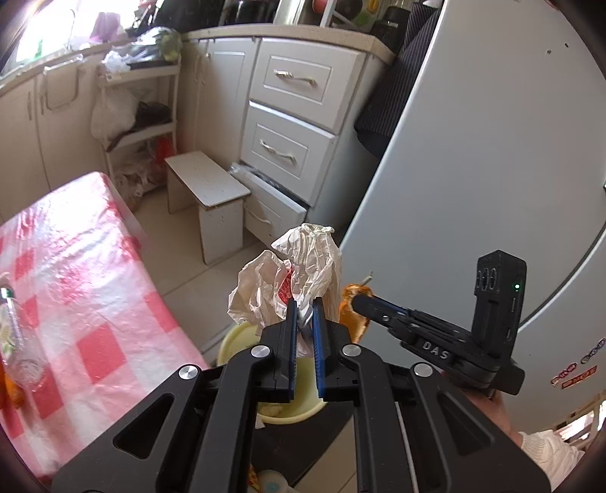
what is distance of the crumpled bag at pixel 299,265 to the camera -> 130 millimetres
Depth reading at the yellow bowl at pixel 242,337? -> 445 millimetres
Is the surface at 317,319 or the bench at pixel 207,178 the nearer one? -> The surface at 317,319
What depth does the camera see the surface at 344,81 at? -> 425 millimetres
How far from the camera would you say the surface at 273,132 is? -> 627 millimetres
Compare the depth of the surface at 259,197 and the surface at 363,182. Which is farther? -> The surface at 363,182
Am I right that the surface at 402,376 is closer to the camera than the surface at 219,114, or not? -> Yes
